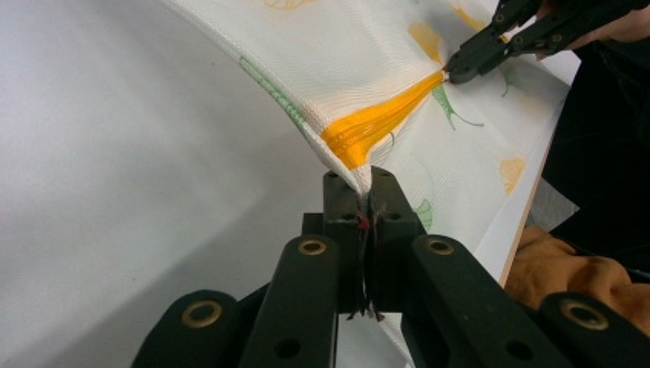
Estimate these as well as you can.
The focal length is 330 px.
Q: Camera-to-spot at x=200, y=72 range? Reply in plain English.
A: Depth: 0.152 m.
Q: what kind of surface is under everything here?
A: It's a plain, smooth, whitish surface, like a tabletop.
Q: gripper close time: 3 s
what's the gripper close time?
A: The gripper close time is 3 s.
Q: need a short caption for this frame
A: Two black grippers hold a white mesh fabric item with a yellow-orange strip above a pale surface.
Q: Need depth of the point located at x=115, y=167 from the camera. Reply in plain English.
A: It's 0.116 m away.
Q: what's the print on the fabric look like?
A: It has scattered leaf-like shapes in yellow-orange and green on a white background.
